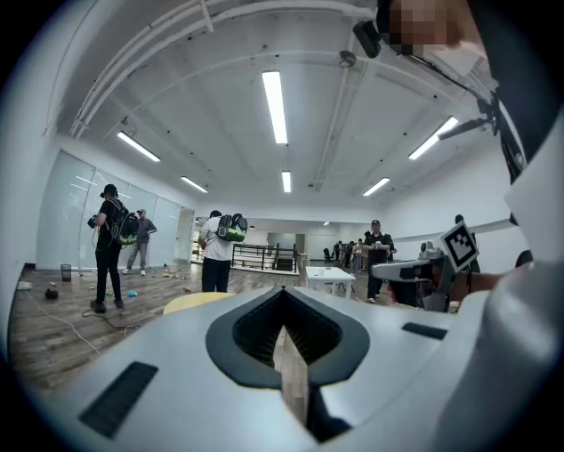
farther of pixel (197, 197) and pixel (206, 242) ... pixel (197, 197)
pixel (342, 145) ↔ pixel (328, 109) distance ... 1.0 m
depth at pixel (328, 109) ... 1.9 m
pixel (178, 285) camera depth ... 2.5 m
